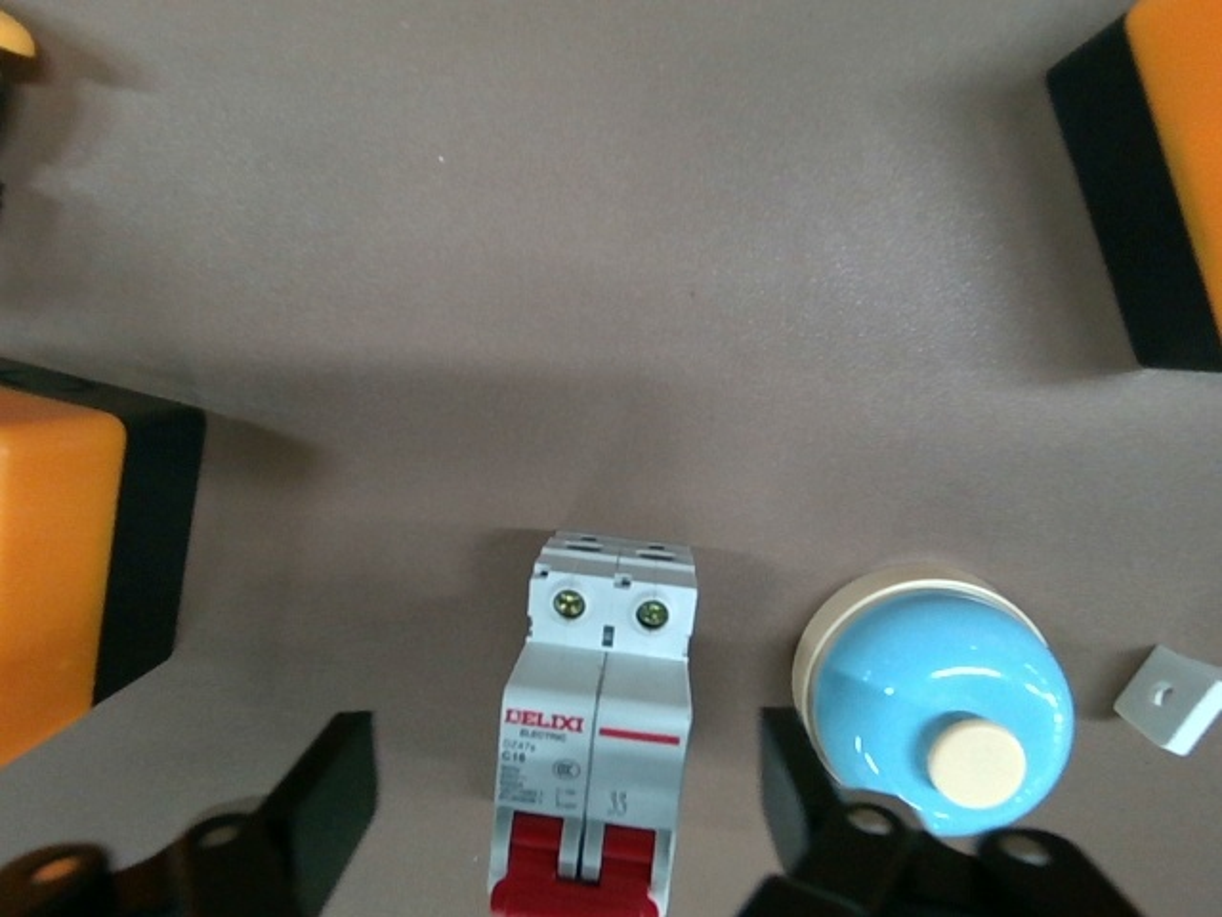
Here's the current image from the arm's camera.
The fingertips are 39 mm off the table.
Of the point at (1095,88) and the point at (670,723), the point at (670,723) is higher.
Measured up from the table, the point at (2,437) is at 61 mm.
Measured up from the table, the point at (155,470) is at 19 mm.
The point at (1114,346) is 0 mm above the table.
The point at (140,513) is 22 mm above the table.
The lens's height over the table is 191 mm.
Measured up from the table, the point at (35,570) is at 54 mm.
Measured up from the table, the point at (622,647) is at 43 mm.
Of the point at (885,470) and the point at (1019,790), the point at (885,470) is lower.
